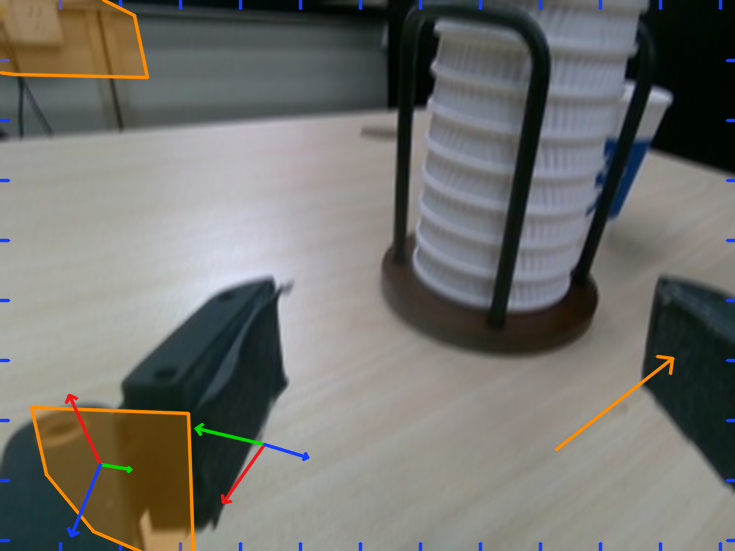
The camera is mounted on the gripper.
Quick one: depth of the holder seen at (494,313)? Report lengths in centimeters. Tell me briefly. About 20.2 cm.
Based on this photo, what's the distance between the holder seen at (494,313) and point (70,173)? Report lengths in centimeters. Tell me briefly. About 31.7 cm apart.
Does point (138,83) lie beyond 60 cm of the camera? Yes
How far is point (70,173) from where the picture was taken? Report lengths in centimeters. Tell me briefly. Roughly 36.5 cm.
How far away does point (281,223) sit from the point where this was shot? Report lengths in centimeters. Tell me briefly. Somewhere near 31.0 cm.
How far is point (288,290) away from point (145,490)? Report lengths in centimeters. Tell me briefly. I get 17.5 cm.
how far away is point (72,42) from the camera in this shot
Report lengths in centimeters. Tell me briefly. I'd say 135.0 cm.
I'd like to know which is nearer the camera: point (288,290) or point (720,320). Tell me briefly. Point (720,320) is closest.
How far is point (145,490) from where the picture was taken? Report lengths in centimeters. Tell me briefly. About 7.0 cm from the camera.
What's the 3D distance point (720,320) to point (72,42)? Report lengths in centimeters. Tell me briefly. About 162.9 cm.
